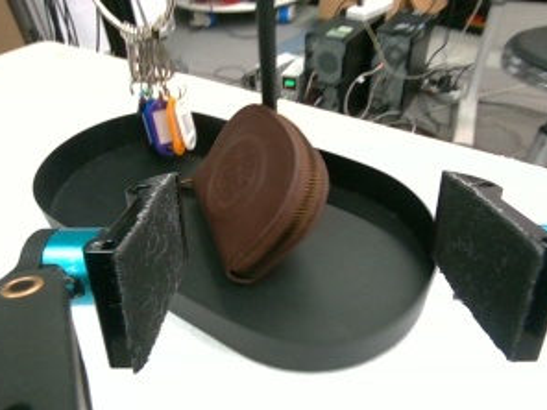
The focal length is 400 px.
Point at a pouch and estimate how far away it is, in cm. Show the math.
Location: (261, 174)
Endpoints: (213, 232), (306, 139)
Size in pixels = sqrt((306 - 213)^2 + (232 - 139)^2) = 132 px
Real size ≈ 8.0 cm
Depth = focal length * real size / size in pixels = 400 * 8.0 / 132 = 24.2 cm
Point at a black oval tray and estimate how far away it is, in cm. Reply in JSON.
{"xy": [333, 309], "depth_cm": 23.0}
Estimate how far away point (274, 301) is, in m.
0.235
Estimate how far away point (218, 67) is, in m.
2.130
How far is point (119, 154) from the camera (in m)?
0.355
